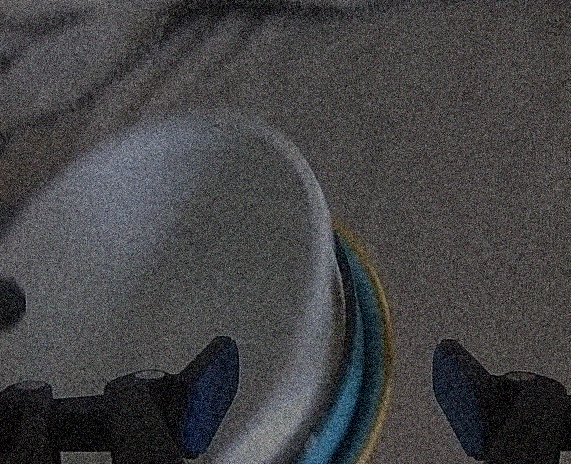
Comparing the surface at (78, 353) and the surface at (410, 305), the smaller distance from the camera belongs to the surface at (78, 353).
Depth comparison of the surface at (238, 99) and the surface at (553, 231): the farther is the surface at (238, 99).
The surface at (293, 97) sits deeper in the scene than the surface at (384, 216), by 81 mm.
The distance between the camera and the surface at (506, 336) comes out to 219 mm.
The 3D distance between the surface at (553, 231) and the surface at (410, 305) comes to 77 mm.
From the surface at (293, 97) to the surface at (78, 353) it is 244 mm.
